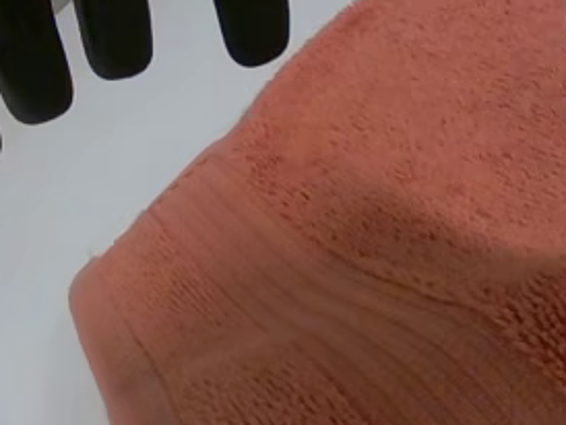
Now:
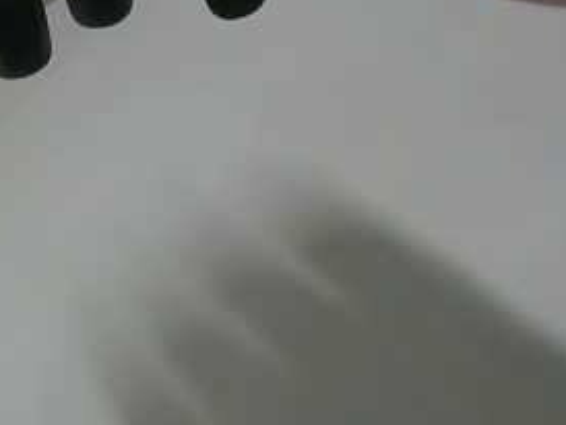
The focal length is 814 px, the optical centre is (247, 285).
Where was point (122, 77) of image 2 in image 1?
[141, 88]
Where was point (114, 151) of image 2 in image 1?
[140, 166]
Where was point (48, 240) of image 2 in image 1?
[79, 260]
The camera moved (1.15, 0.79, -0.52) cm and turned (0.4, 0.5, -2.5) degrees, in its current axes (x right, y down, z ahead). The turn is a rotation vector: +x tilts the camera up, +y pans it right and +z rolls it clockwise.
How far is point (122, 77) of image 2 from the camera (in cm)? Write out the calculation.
Match in image 1: (141, 88)
Lens distortion: small
Without the rotation = (141, 88) rotated by (-0.4, -0.5, 2.5) degrees = (143, 89)
Parallax in x = 143 − 122 = 21 px
Pixels from centre = 143 − 247 = -104 px
Depth = (focal length × move right − pixels from centre × move ahead) / parallax = (814 × 1.15 − (-104) × (-0.52)) / 21 = (936.1 − 54.08) / 21 = 882.02 / 21 = 42.0 cm
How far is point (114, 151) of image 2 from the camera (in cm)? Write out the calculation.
Match in image 1: (140, 166)
Lens distortion: small
Without the rotation = (140, 166) rotated by (-0.4, -0.5, 2.5) degrees = (138, 167)
Parallax in x = 138 − 114 = 24 px
Pixels from centre = 138 − 247 = -109 px
Depth = (focal length × move right − pixels from centre × move ahead) / parallax = (814 × 1.15 − (-109) × (-0.52)) / 24 = (936.1 − 56.68) / 24 = 879.42 / 24 = 36.6 cm
